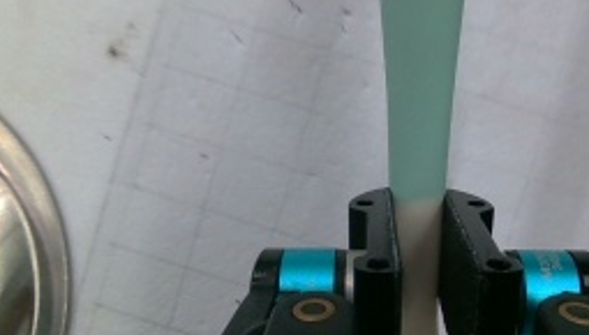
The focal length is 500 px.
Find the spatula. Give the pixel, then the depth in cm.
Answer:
(421, 79), 8.4 cm

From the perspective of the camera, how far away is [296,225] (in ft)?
0.521

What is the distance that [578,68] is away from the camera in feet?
0.486

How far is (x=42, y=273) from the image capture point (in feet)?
0.546

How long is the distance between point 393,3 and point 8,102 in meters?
0.144

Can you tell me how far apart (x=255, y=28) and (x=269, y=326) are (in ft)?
0.386

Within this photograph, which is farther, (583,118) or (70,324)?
(70,324)

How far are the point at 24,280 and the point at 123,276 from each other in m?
0.029

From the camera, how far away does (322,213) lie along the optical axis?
0.517ft

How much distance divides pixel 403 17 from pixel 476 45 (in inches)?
3.36

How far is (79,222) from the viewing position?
0.556 feet

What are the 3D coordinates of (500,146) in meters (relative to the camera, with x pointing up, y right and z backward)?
(0.007, 0.064, -0.150)

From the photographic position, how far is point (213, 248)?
0.162 meters

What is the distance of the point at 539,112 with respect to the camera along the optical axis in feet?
0.489

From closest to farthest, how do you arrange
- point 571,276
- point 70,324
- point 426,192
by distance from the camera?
point 571,276 → point 426,192 → point 70,324

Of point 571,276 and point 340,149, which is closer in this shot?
point 571,276

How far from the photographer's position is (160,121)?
6.60 inches

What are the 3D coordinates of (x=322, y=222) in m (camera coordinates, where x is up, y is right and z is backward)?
(-0.017, 0.009, -0.158)
